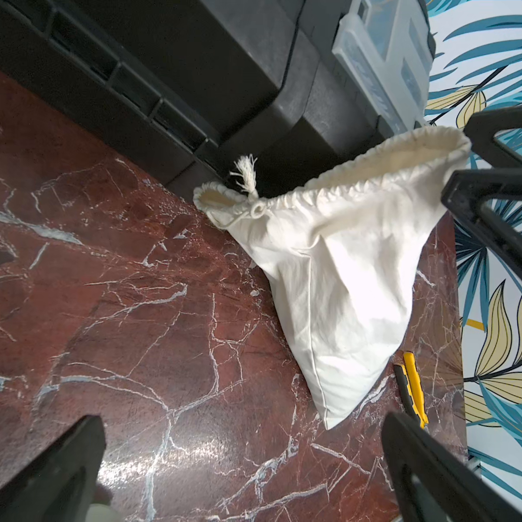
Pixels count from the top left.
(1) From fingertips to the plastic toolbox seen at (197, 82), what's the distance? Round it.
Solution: My estimate: 0.15 m.
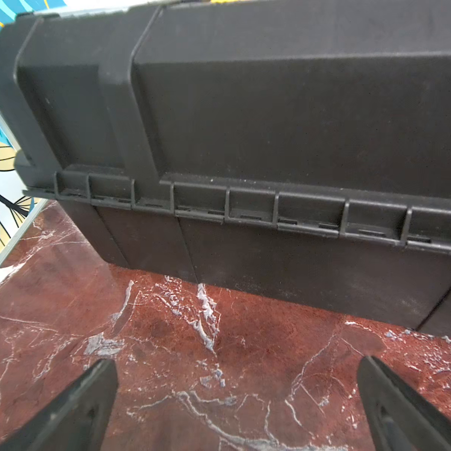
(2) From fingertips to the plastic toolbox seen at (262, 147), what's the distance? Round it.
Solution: My estimate: 0.09 m.
